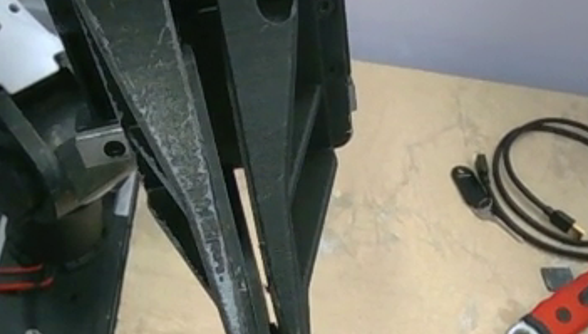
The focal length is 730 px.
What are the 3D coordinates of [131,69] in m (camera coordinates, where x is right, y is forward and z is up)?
(-0.033, 0.152, 0.019)

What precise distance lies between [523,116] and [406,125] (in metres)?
0.127

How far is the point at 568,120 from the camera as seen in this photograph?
28.42 inches

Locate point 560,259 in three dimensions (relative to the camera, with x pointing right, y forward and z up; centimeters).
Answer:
(22.5, 60.4, -7.8)

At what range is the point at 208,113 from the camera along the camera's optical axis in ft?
0.526

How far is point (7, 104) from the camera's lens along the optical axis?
0.407m

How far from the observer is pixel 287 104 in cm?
15.4

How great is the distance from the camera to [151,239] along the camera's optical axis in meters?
0.548

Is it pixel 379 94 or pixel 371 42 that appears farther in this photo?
pixel 371 42

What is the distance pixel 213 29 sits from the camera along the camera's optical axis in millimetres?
160

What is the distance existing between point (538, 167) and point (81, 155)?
0.433 metres

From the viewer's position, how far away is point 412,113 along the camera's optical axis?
2.280 ft

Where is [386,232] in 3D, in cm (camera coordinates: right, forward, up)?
(7.5, 59.1, -5.4)

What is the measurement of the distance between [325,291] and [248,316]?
400 mm

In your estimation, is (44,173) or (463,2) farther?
(463,2)

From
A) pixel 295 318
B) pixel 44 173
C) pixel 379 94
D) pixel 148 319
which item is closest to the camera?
pixel 295 318

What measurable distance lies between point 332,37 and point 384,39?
570 millimetres

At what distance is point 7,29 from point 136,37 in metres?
0.305

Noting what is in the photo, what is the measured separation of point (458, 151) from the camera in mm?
671

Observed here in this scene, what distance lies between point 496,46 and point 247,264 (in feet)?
2.161

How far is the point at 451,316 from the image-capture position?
1.789 ft

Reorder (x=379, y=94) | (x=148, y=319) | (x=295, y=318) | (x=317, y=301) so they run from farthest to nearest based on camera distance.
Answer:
1. (x=379, y=94)
2. (x=317, y=301)
3. (x=148, y=319)
4. (x=295, y=318)

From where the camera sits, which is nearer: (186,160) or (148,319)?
(186,160)
